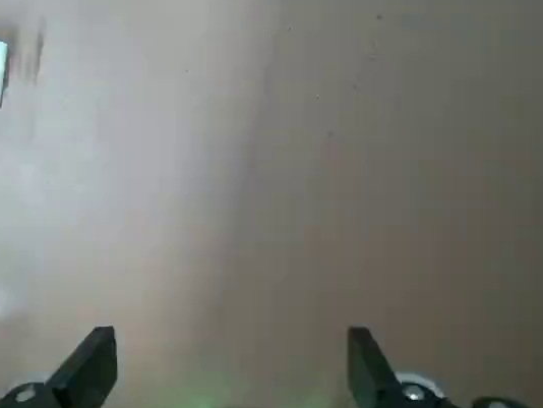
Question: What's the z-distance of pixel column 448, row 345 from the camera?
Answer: 62.9 centimeters

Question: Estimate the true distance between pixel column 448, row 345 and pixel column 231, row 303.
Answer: 34.7 centimeters

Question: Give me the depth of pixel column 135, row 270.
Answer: 62.0 centimeters

